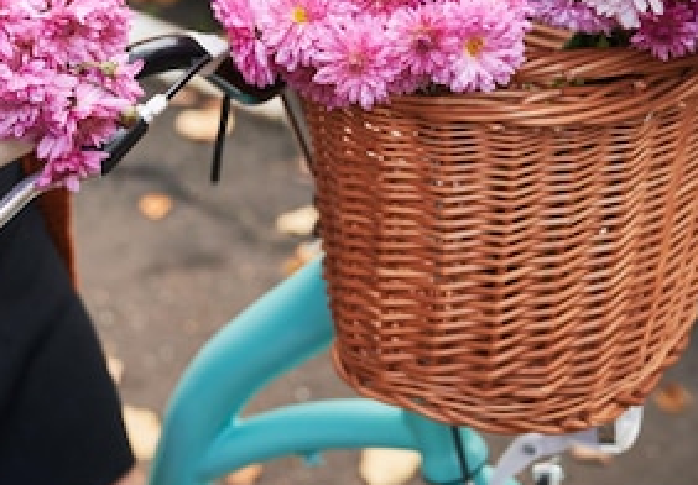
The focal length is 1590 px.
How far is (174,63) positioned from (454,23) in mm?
290

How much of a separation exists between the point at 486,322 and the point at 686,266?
22 cm

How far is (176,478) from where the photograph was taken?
2.01 meters

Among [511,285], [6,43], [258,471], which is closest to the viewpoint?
[6,43]

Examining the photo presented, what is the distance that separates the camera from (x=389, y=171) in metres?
1.33

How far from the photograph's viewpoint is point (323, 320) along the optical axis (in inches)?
70.9

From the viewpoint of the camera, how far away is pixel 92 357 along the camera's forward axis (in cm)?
188

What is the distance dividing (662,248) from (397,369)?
0.83 ft

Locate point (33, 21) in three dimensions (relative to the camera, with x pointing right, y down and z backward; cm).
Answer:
(-23, -16, -113)

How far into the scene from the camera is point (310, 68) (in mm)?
1326

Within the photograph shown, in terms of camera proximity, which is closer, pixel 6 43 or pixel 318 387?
pixel 6 43

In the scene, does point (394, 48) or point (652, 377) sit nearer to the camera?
point (394, 48)

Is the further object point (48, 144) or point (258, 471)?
point (258, 471)

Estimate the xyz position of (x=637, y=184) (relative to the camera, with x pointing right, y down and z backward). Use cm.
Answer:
(24, -5, -135)

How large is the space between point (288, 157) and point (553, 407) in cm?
289

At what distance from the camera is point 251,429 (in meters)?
1.94

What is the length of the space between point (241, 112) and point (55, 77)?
3.33 metres

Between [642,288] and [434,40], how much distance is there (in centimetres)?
33

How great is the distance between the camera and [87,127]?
122cm

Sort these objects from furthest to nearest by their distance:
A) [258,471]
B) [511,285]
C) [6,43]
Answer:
[258,471], [511,285], [6,43]

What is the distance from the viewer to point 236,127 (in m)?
4.39

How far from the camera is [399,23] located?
124cm

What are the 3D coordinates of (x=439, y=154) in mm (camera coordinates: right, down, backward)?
(73, -72, -1301)
